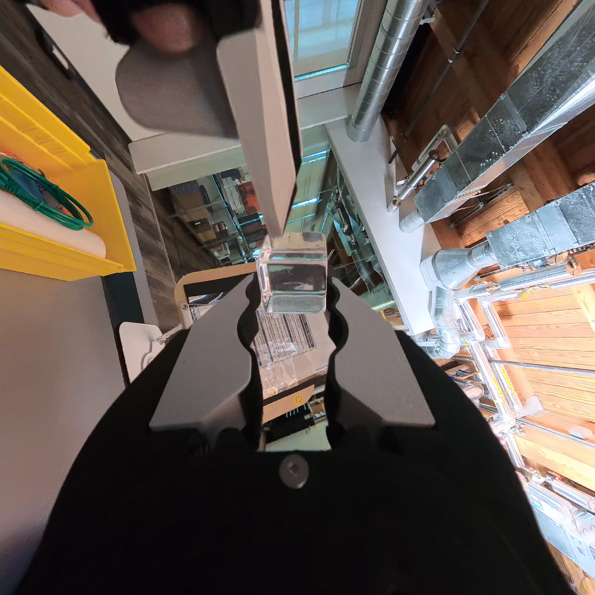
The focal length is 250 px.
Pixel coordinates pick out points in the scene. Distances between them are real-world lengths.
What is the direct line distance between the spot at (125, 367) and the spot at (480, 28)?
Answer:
3.45 m
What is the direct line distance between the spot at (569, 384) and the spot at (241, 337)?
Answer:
3.61 m
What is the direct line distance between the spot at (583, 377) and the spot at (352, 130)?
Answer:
3.51 m
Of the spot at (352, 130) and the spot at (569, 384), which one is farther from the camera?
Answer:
the spot at (352, 130)
